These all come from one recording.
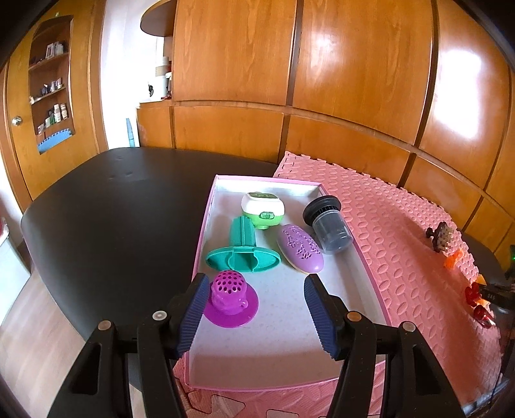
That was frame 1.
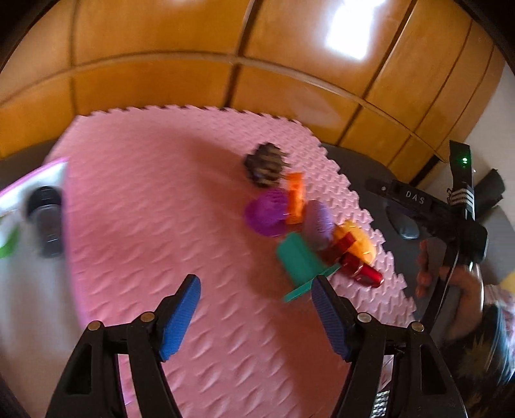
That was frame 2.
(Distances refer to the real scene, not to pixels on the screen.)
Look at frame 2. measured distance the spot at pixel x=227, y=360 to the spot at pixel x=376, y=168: 65.4 centimeters
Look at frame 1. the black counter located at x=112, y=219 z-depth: 30.9 centimeters
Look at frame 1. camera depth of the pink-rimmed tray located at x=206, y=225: 23.7 centimeters
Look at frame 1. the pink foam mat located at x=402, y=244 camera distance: 28.7 centimeters
